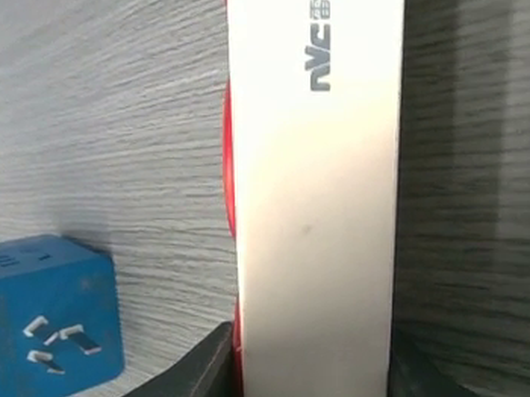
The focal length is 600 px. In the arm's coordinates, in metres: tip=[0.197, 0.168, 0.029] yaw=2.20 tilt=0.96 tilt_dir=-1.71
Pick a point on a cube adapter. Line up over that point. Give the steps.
Cube adapter: pixel (24, 320)
Where the gripper would land: (359, 320)
Gap right in the image ≈ -0.142 m
Gap up in the image ≈ -0.028 m
Image right, in the arm's axes = (cos(yaw), sin(yaw)) = (cos(2.20), sin(2.20)) = (-0.589, 0.808)
Image up, in the arm's axes = (-sin(yaw), cos(yaw)) = (-0.808, -0.589)
Move = gap right × image right + gap up × image up = -0.142 × (-0.589, 0.808) + (-0.028) × (-0.808, -0.589) = (0.106, -0.098) m
Goal = tip + move = (0.197, 0.168) + (0.106, -0.098) = (0.303, 0.070) m
Distance to move = √(0.106² + (-0.098)²) = 0.144 m
Already lined up (within 0.02 m)? 0.144 ≥ 0.02, so no
